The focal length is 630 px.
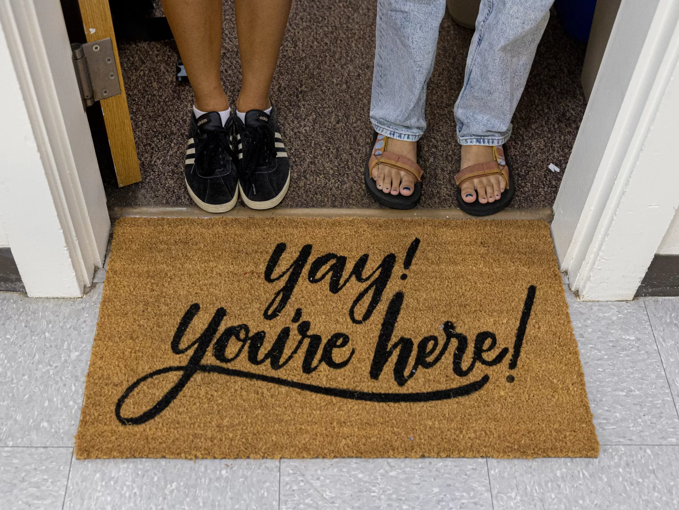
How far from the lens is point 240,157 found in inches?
52.1

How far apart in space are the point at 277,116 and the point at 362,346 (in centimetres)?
65

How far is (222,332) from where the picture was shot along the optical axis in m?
1.10

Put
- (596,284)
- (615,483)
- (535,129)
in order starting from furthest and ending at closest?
(535,129) → (596,284) → (615,483)

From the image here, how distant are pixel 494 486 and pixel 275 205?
0.68 metres

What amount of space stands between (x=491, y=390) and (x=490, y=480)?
15 cm

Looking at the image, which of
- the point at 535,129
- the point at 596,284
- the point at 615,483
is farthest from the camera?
the point at 535,129

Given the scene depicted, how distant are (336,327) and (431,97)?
0.72 metres

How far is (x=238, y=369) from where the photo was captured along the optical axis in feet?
3.47

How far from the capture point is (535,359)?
109 cm

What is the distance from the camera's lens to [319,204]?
4.33 feet

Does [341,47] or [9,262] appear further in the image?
[341,47]

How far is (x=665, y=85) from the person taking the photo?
0.89m

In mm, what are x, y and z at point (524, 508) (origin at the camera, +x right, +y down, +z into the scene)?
(276, 377, 937)

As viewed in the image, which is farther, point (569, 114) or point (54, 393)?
point (569, 114)

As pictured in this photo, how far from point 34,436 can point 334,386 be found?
48 cm

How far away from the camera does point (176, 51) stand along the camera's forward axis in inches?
63.6

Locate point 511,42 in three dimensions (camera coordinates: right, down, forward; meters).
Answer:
(0.32, -0.40, 1.18)

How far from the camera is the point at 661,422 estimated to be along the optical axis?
103 cm

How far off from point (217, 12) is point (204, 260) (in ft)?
1.55

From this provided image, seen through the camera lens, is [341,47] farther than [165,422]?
Yes

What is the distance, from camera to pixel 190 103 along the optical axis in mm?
1500

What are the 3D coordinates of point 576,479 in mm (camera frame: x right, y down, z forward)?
(364, 344, 965)
